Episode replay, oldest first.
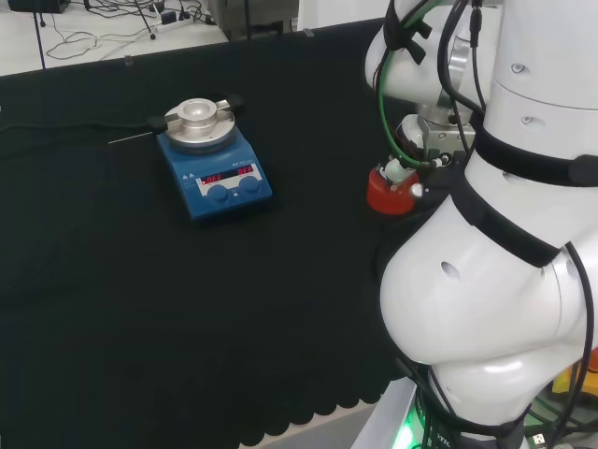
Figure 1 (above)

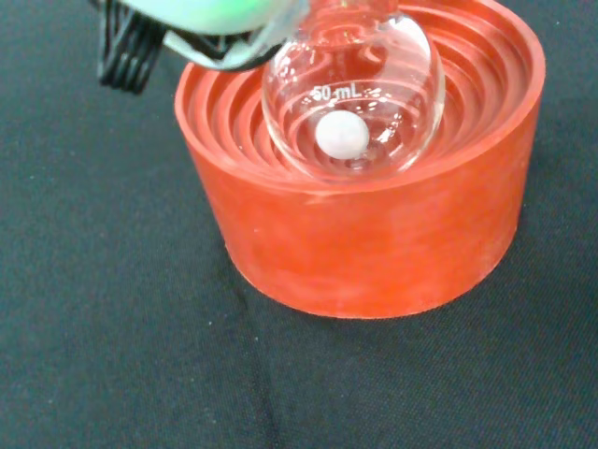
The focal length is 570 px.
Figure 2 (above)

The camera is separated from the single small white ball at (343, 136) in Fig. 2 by 141mm.
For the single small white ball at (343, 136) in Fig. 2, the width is 13mm.
